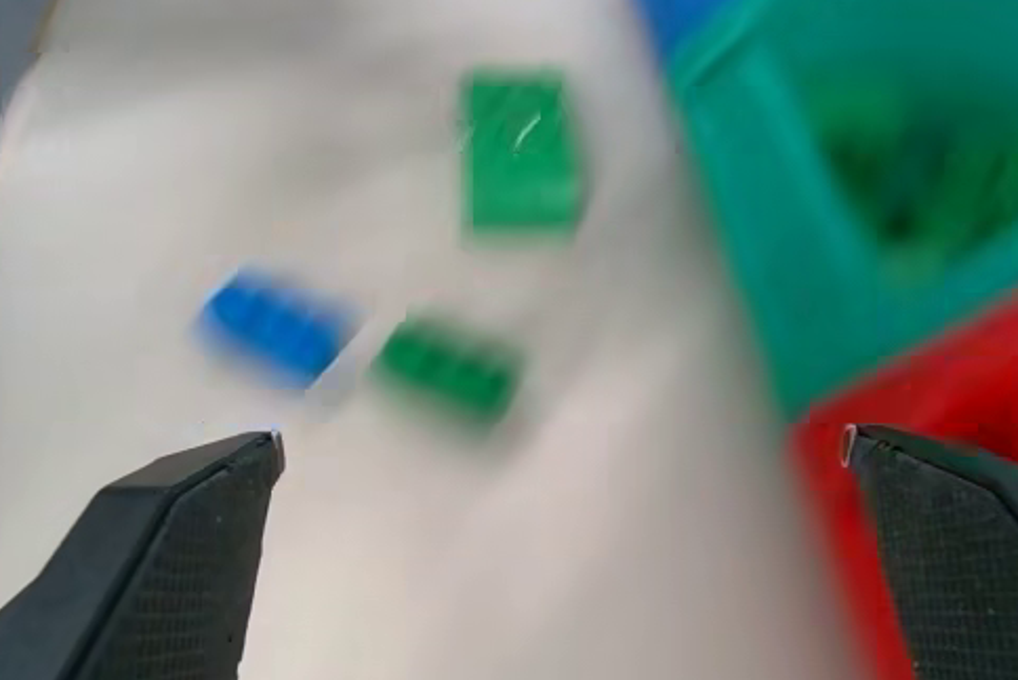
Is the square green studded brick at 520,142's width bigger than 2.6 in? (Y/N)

N

